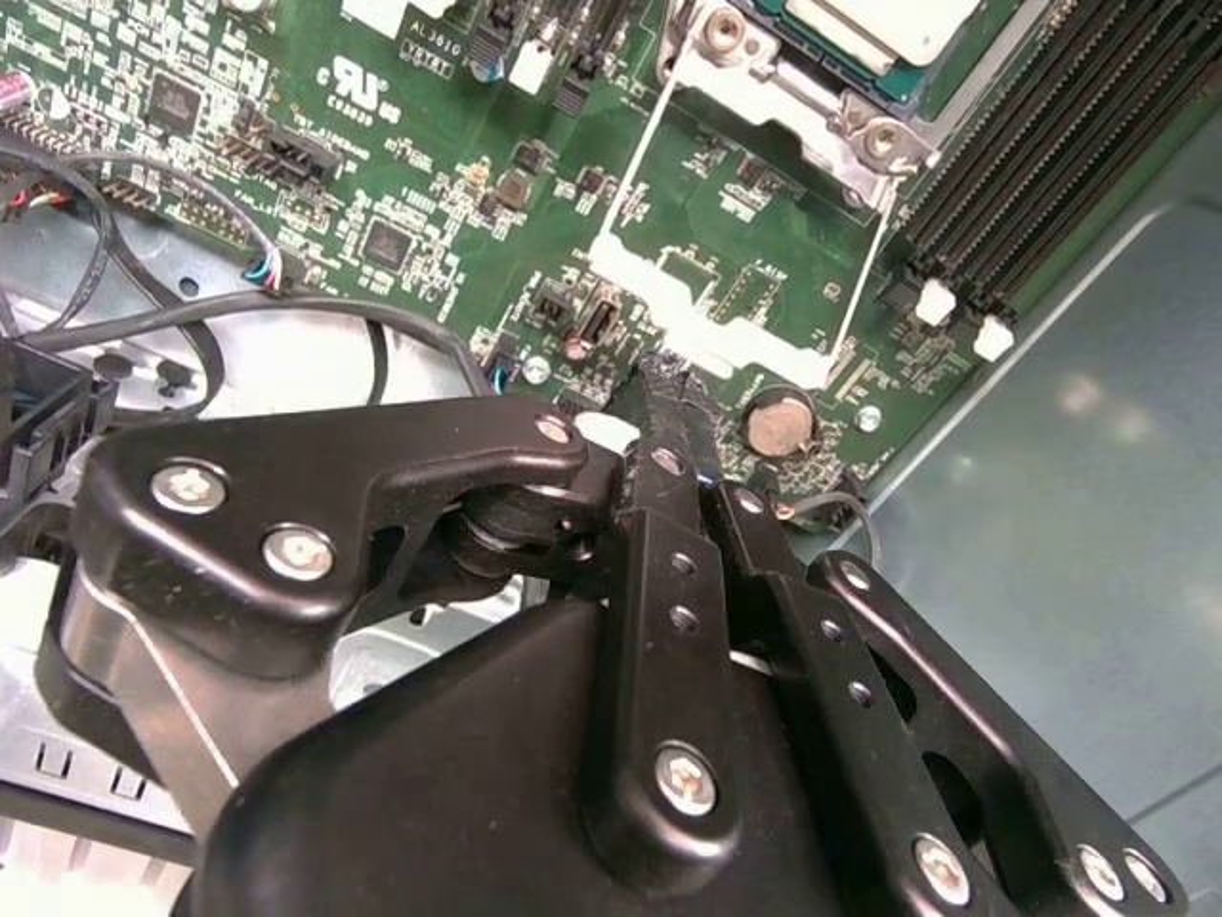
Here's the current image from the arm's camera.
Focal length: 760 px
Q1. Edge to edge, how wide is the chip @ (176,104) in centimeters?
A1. 1.2 centimetres.

